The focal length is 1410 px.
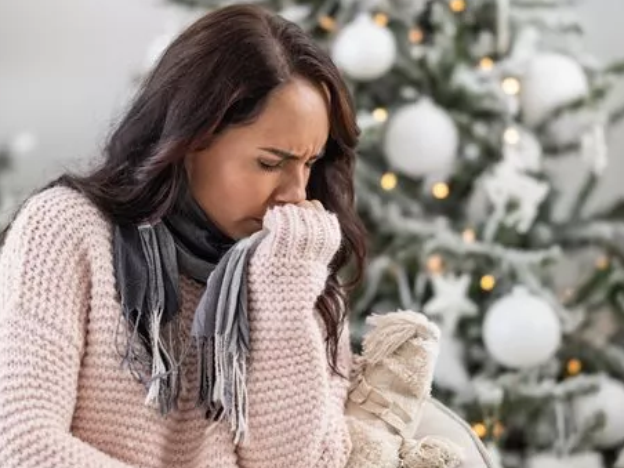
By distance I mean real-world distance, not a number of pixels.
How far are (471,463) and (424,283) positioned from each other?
4.70ft

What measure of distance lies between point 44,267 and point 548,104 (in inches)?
68.9

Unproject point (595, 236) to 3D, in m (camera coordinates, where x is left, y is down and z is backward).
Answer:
(-0.67, 0.01, -3.33)

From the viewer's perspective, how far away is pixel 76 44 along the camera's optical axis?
4.19 meters

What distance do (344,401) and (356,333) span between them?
1.25m

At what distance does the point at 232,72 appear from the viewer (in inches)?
69.7

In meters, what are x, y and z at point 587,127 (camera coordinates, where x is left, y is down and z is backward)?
(-0.65, -0.25, -3.32)

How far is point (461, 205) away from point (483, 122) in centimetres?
20

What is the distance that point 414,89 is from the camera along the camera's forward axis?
326 cm

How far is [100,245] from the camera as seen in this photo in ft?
5.82

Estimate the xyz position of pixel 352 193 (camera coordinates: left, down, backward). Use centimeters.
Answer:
(-6, -6, -205)

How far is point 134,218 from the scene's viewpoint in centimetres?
182

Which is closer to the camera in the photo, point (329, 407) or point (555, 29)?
point (329, 407)

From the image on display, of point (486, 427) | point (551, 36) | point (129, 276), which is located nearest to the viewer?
point (129, 276)

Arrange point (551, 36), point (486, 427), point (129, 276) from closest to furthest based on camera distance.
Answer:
point (129, 276)
point (486, 427)
point (551, 36)

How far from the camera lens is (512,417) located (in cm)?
317

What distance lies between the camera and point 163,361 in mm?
1754

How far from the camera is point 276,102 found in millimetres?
1772

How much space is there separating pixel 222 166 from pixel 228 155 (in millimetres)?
19

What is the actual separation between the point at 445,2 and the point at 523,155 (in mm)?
411

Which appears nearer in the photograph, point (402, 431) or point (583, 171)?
point (402, 431)

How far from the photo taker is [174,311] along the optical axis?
71.0 inches

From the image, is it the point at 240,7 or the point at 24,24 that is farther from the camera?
the point at 24,24
